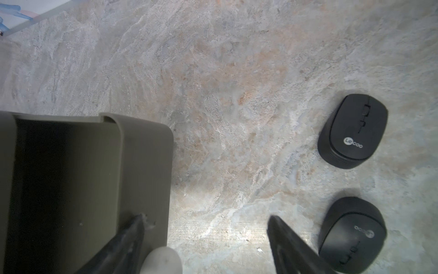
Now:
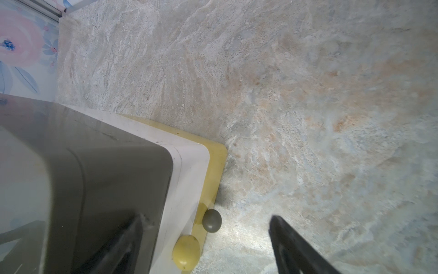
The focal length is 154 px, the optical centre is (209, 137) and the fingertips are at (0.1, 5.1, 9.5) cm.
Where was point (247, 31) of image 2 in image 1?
[172, 40]
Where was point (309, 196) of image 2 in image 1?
[231, 156]
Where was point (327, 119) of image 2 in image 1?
[233, 97]
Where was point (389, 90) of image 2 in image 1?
[264, 70]
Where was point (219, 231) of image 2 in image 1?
[172, 206]
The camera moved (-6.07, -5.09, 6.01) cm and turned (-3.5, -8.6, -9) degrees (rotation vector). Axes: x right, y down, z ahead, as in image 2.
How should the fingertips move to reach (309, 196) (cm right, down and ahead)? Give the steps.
In image 1: (231, 156)
Lens distortion: small
Without the rotation = (231, 156) rotated by (3.5, 8.6, 9) degrees = (252, 152)
Parallax in x = 252 − 309 = -57 px
Pixels from centre = 252 − 209 = 43 px
Depth = (focal length × move right − pixels from centre × move ahead) ÷ parallax = (154 × (-6.07) − 43 × 6.01) ÷ (-57) = (-934.78 − 258.43) ÷ (-57) = -1193.21 ÷ (-57) = 20.9 cm
Right of the camera ≈ 13.6 cm
Down from the camera ≈ 7.6 cm
From the fingertips = (right, down, depth) − fingertips = (13.6, 7.6, 20.9) − (0.1, 5.1, 9.5) = (13.5, 2.5, 11.4) cm
Between the fingers? no
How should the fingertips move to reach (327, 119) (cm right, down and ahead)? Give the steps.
In image 1: (233, 97)
Lens distortion: small
Without the rotation = (233, 97) rotated by (3.5, 8.6, 9) degrees = (265, 91)
Parallax in x = 265 − 327 = -62 px
Pixels from centre = 265 − 209 = 56 px
Depth = (focal length × move right − pixels from centre × move ahead) ÷ parallax = (154 × (-6.07) − 56 × 6.01) ÷ (-62) = (-934.78 − 336.56) ÷ (-62) = -1271.34 ÷ (-62) = 20.5 cm
Right of the camera ≈ 15.8 cm
Down from the camera ≈ -2.2 cm
From the fingertips = (right, down, depth) − fingertips = (15.8, -2.2, 20.5) − (0.1, 5.1, 9.5) = (15.7, -7.3, 11.0) cm
Between the fingers? no
